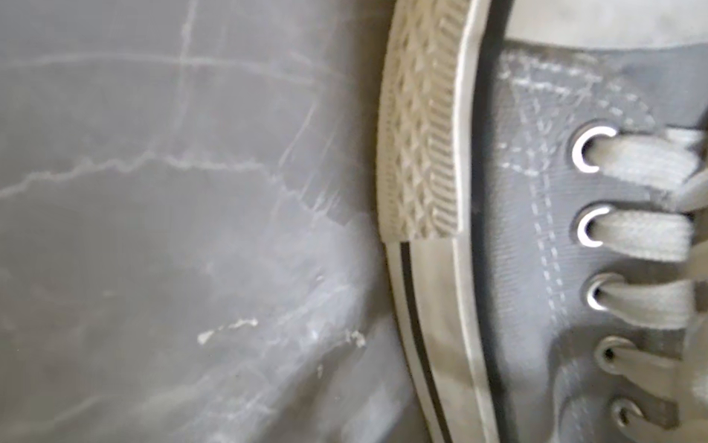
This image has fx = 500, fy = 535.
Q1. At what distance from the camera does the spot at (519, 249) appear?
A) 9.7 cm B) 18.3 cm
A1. A

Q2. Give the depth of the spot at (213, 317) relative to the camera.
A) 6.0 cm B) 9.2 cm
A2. B

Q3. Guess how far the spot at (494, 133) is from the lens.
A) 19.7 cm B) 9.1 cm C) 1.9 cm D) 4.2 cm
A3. B

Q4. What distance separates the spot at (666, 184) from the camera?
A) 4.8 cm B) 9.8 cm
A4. B

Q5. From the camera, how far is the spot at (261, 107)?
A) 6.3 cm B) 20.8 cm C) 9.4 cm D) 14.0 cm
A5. C

